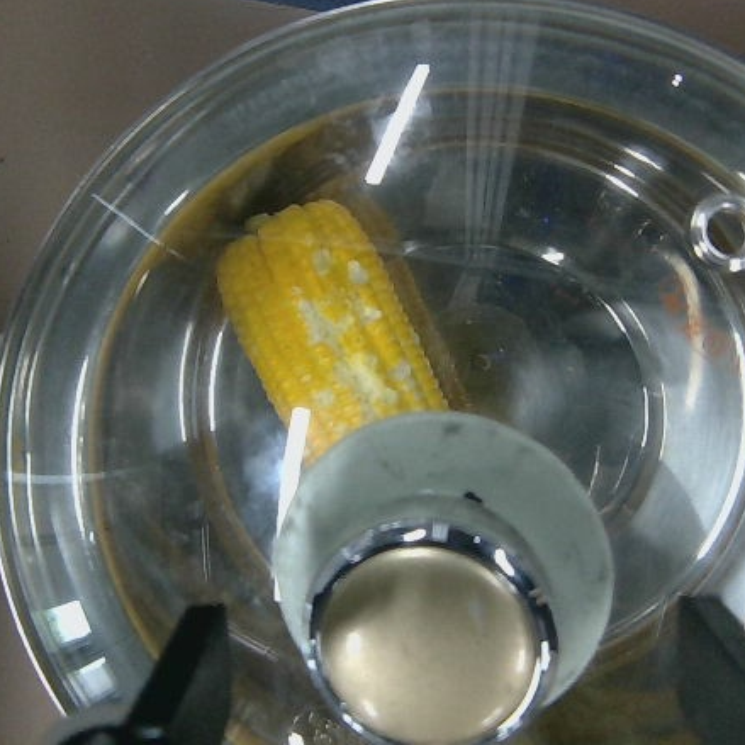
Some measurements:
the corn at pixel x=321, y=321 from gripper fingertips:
10 centimeters.
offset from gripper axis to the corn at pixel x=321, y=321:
Left 3 centimeters, up 5 centimeters.
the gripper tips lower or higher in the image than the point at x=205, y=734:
Higher.
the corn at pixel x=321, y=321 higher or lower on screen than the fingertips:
Higher.
